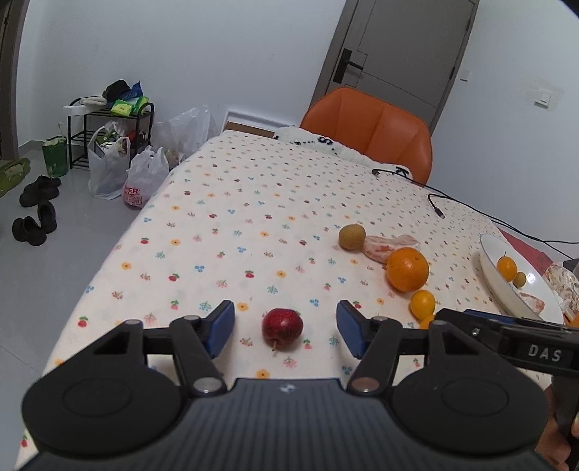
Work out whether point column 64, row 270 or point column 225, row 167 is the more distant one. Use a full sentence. Of point column 64, row 270 and point column 225, row 167, the one with the larger depth is point column 64, row 270.
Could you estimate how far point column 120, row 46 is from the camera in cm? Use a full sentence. Point column 120, row 46 is at a depth of 115.9 cm.
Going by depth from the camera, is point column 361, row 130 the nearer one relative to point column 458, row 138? Yes
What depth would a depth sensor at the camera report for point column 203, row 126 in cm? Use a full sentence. The z-distance from the camera to point column 203, row 126 is 135.3 cm.
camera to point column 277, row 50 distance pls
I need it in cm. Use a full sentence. In this image, the depth of point column 277, row 50 is roughly 131.3 cm.
